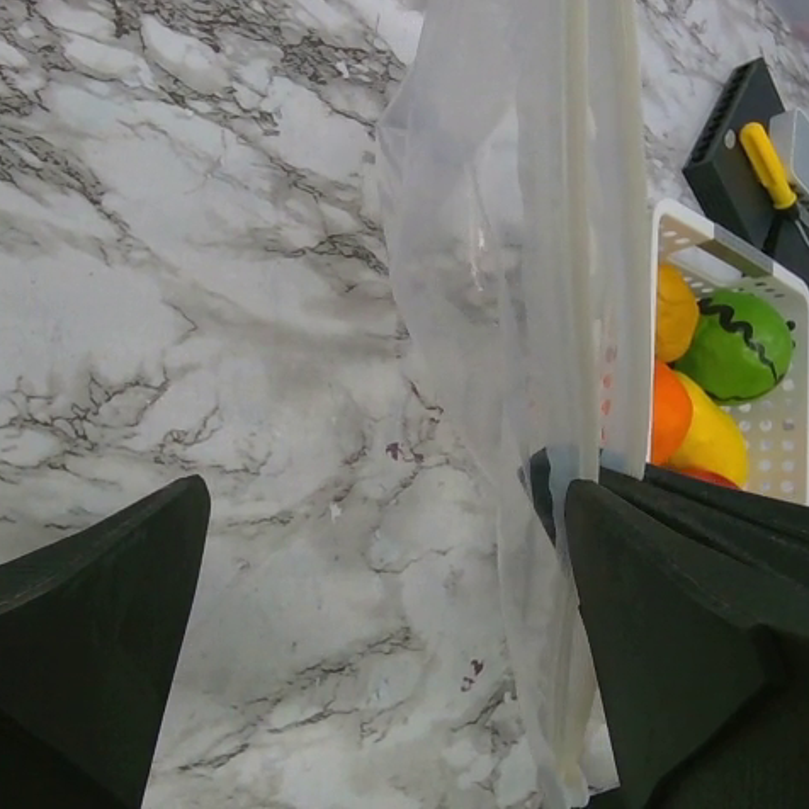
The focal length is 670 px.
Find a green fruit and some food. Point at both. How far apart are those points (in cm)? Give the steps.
Green fruit: pixel (740, 350), depth ≈ 44.4 cm
Food: pixel (675, 303), depth ≈ 40.7 cm
Difference across the image ≈ 6.3 cm
Depth difference = 44.4 - 40.7 = 3.7 cm
Distance = sqrt(difference across the image^2 + depth difference^2) = sqrt(6.3^2 + 3.7^2) = 7.3 cm
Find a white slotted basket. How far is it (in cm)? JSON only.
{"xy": [774, 422], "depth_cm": 49.6}
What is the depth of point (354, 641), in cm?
32.8
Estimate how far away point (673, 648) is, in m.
0.088
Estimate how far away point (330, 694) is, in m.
0.318
